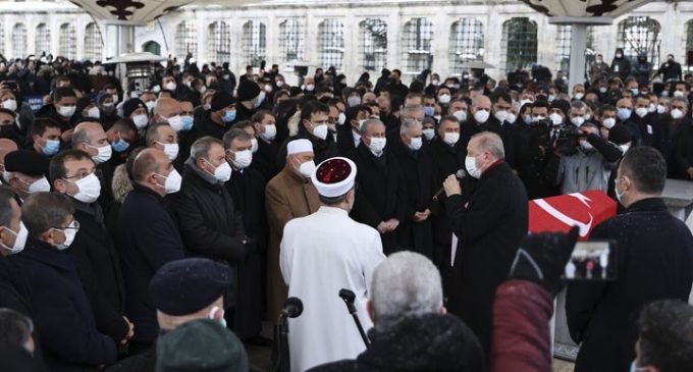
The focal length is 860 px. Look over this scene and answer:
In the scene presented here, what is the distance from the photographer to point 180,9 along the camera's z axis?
4734 cm

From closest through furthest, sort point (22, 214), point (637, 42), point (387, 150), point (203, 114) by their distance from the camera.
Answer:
point (22, 214) → point (387, 150) → point (203, 114) → point (637, 42)

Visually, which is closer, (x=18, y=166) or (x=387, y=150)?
(x=18, y=166)

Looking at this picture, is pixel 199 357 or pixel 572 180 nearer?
pixel 199 357

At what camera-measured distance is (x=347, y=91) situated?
14984mm

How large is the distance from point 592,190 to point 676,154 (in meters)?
4.65

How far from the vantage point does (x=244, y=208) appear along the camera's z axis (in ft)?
23.0

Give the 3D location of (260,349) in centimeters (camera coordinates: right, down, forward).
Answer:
(-72, 136, 713)

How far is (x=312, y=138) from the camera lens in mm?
8523

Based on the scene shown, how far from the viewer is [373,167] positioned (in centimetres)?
810

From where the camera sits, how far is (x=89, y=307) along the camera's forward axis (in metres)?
4.25

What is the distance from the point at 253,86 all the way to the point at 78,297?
25.1 feet

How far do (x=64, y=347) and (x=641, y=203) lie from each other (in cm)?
296

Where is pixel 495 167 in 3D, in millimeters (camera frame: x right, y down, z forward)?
(977, -120, 5594)

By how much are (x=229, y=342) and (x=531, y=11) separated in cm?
3542

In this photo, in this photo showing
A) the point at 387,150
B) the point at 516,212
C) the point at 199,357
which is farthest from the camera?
the point at 387,150

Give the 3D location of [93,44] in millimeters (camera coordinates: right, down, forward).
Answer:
(-15316, -8567, 51719)

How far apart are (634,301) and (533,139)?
5.90 meters

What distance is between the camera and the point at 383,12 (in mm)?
39656

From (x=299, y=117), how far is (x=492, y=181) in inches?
150

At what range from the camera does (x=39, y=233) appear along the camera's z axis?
4.27 metres

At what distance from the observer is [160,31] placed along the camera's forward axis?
156 feet

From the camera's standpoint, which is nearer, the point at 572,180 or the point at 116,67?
the point at 572,180
